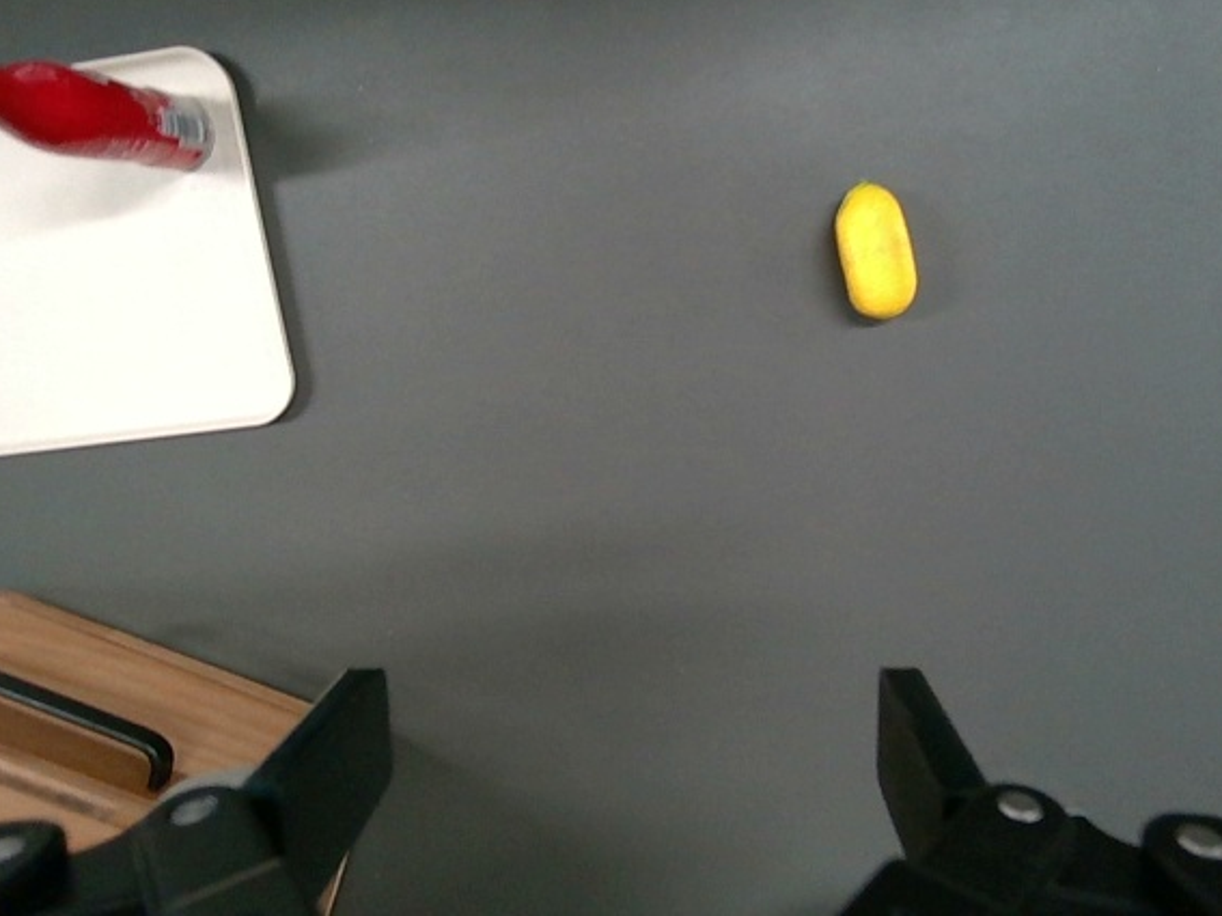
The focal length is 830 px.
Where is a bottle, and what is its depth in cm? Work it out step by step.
Location: (59, 108)
Edges: (82, 153), (101, 76)
Span in pixels = √((101 − 82)² + (153 − 76)²) = 79 px
Real span ≈ 4.7 cm
Distance = focal length × real span / span in pixels = 830 × 4.7 / 79 = 49.4 cm
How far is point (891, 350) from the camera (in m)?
0.57
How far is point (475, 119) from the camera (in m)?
0.56
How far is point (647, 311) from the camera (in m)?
0.58
